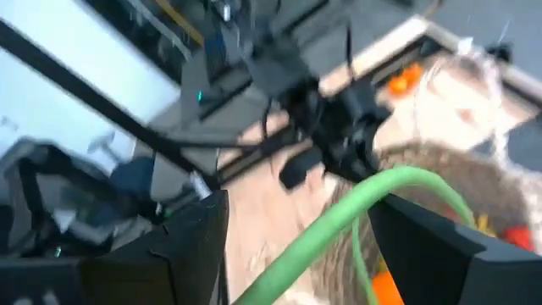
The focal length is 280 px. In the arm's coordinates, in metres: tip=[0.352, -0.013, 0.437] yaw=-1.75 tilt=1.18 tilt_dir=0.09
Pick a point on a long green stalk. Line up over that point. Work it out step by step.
Long green stalk: pixel (356, 207)
Spot straight below the gripper: below the picture
Offset right in the picture ≈ 0.022 m
Offset up in the picture ≈ -0.015 m (measured parallel to the ground, though from here the point appears above the landing spot)
Picture right, in the arm's axes = (cos(yaw), sin(yaw)) = (cos(-1.75), sin(-1.75)) = (-0.178, -0.984)
Picture up, in the arm's axes = (-sin(yaw), cos(yaw)) = (0.984, -0.178)
Move = offset right · picture right + offset up · picture up = 0.022 · (-0.178, -0.984) + (-0.015) · (0.984, -0.178) = (-0.019, -0.019) m
Goal = tip + move = (0.352, -0.013) + (-0.019, -0.019) = (0.333, -0.032) m
Distance to move = √((-0.019)² + (-0.019)²) = 0.027 m
Lined up to begin with (within 0.02 m)? 0.027 ≥ 0.02, so no
